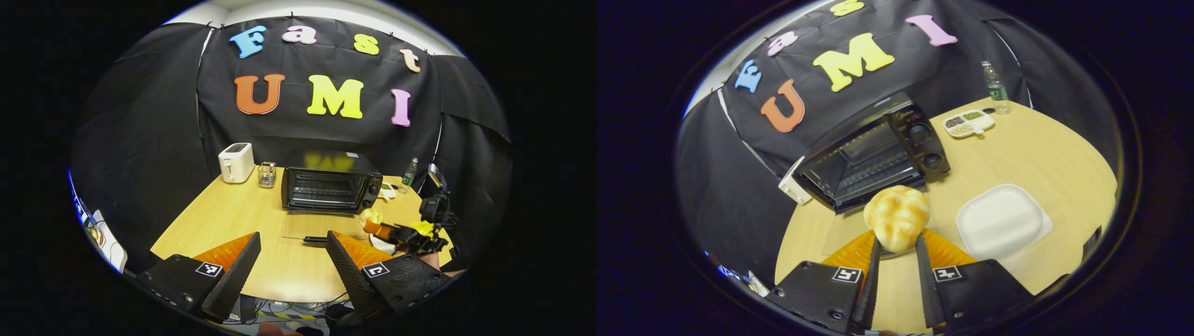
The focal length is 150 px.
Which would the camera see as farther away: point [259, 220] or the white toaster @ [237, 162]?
The white toaster @ [237, 162].
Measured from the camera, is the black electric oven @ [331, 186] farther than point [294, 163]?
Yes.
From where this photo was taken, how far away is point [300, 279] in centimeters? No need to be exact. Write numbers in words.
Twenty-seven centimetres.
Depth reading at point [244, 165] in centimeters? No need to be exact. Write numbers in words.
Sixty-four centimetres.
